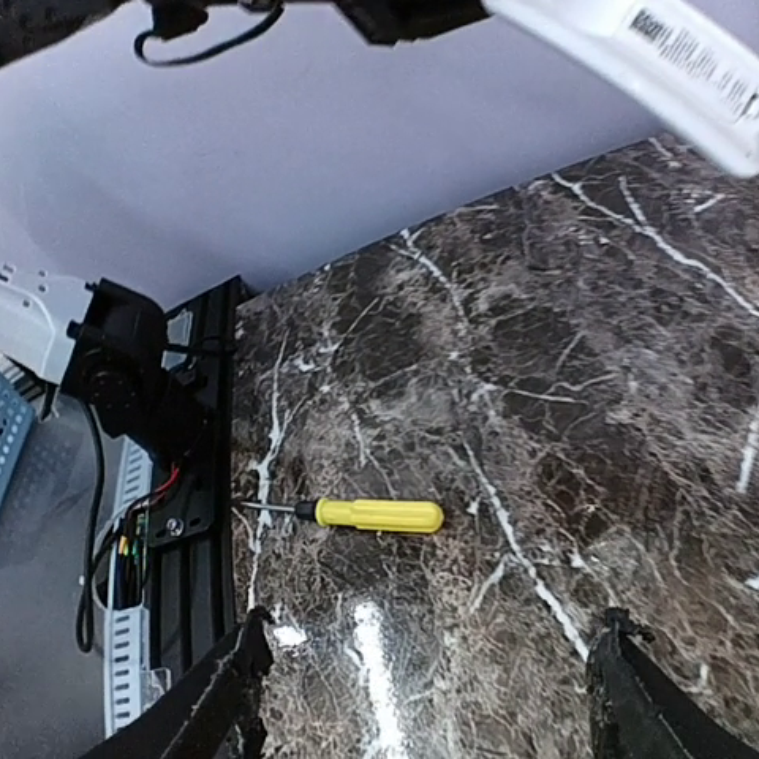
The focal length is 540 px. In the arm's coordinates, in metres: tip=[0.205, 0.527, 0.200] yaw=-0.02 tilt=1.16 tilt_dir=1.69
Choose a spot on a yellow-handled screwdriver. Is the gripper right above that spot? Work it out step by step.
Yellow-handled screwdriver: at (419, 517)
Going straight down, the gripper lands at: (540, 714)
Error right in the image ≈ -0.060 m
Error up in the image ≈ 0.118 m
Image right, in the arm's axes = (cos(yaw), sin(yaw)) = (cos(-0.02), sin(-0.02)) = (1.000, -0.020)
Image up, in the arm's axes = (-sin(yaw), cos(yaw)) = (0.020, 1.000)
Move = error right · image right + error up · image up = -0.060 · (1.000, -0.020) + 0.118 · (0.020, 1.000) = (-0.058, 0.119) m
Goal = tip + move = (0.205, 0.527) + (-0.058, 0.119) = (0.147, 0.646) m
Distance to move = √((-0.058)² + 0.119²) = 0.132 m
Lined up (within 0.02 m)? 0.132 ≥ 0.02, so no
